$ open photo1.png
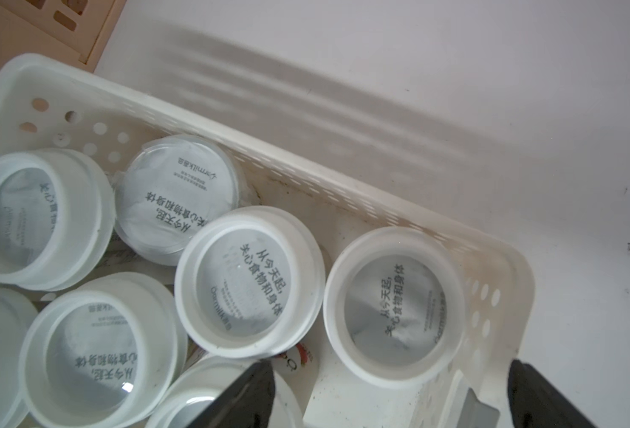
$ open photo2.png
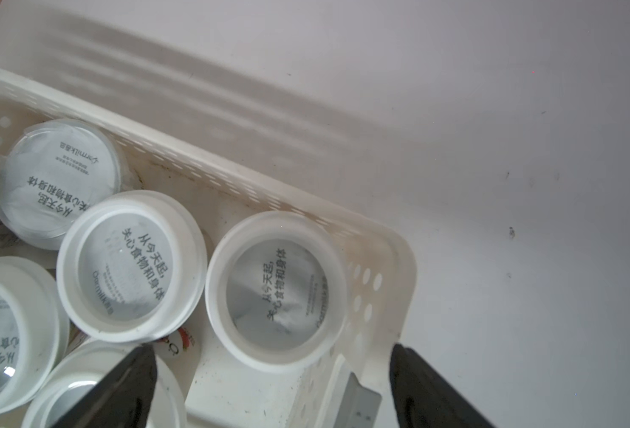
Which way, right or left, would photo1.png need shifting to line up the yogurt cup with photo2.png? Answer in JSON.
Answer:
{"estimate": "left"}
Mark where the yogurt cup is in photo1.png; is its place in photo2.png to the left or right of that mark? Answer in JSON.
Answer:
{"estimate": "left"}
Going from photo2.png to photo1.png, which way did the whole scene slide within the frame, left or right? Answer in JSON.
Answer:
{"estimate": "right"}
